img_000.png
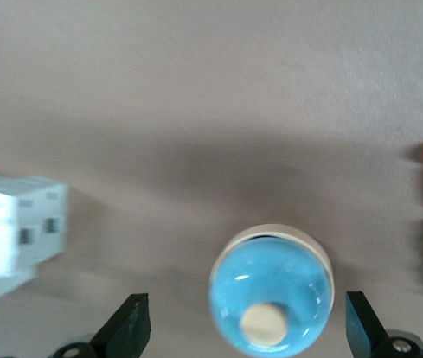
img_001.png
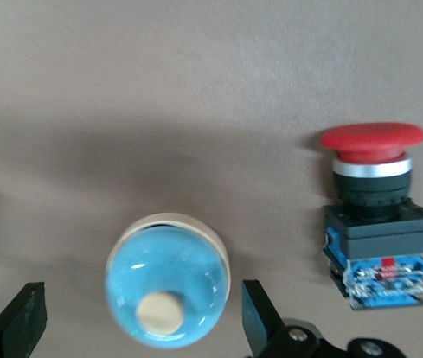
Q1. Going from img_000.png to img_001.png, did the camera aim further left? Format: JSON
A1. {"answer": "no"}

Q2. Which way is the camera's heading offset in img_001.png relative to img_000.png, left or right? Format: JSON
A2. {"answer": "right"}

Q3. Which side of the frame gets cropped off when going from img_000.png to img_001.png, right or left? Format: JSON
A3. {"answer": "left"}

